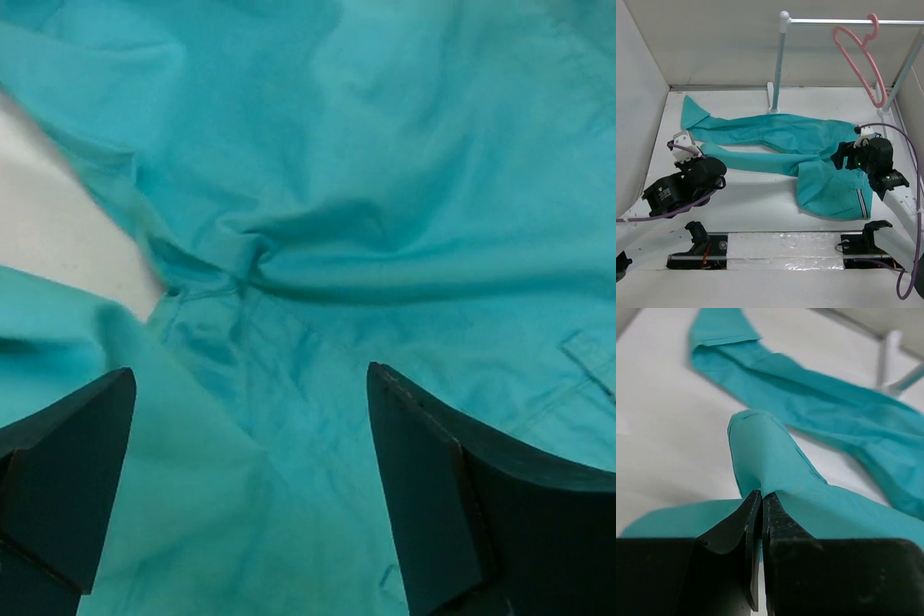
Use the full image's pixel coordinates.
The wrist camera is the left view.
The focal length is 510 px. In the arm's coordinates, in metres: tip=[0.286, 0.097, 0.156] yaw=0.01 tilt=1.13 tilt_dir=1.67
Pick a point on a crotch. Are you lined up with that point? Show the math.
Crotch: at (227, 263)
Going straight down, the gripper lands at: (305, 404)
Error right in the picture: about -0.036 m
Error up in the picture: about 0.073 m
Picture right, in the arm's axes = (cos(yaw), sin(yaw)) = (cos(0.01), sin(0.01)) = (1.000, 0.010)
Picture up, in the arm's axes = (-sin(yaw), cos(yaw)) = (-0.010, 1.000)
Move = error right * picture right + error up * picture up = -0.036 * (1.000, 0.010) + 0.073 * (-0.010, 1.000) = (-0.037, 0.073) m
Goal = tip + move = (0.286, 0.097) + (-0.037, 0.073) = (0.249, 0.170) m
Distance to move = sqrt((-0.037)^2 + 0.073^2) = 0.082 m
Lined up (within 0.02 m)? 0.082 >= 0.02, so no
